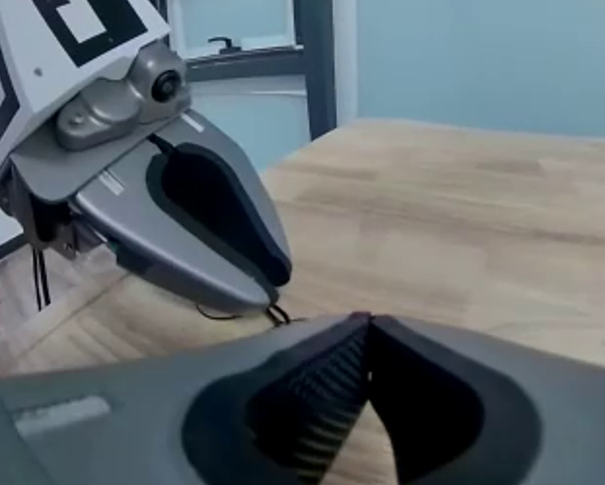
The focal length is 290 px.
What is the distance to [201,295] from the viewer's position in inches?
5.76

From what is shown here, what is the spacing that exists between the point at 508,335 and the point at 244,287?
149mm

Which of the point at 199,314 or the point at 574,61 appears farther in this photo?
the point at 574,61

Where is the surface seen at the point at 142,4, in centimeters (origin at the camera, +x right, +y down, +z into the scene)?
(-9.4, -12.0, 12.3)

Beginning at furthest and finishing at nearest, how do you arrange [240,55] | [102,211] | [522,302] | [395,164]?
1. [240,55]
2. [395,164]
3. [522,302]
4. [102,211]

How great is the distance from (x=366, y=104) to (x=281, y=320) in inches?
39.32

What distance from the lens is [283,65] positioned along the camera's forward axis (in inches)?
39.67

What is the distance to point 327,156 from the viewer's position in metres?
0.447

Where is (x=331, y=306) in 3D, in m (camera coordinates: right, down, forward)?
(0.018, 0.042, 0.196)

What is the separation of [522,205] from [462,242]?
10.1 cm

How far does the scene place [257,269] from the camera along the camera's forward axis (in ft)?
0.517

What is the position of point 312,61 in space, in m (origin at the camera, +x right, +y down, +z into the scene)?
(0.014, -0.620, 0.902)

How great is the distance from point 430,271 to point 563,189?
228 millimetres

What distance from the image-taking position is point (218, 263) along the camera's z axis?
0.476 ft

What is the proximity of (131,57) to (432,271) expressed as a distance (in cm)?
22.6

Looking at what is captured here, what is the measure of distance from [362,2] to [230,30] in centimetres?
63.9

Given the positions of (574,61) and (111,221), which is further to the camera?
(574,61)

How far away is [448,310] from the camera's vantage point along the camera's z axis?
6.84 inches

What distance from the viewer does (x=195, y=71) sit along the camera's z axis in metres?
1.259

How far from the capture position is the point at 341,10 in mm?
828

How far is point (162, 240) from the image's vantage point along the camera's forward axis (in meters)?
0.130

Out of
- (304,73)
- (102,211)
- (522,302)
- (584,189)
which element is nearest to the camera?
(102,211)

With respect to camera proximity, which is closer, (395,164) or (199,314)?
(199,314)
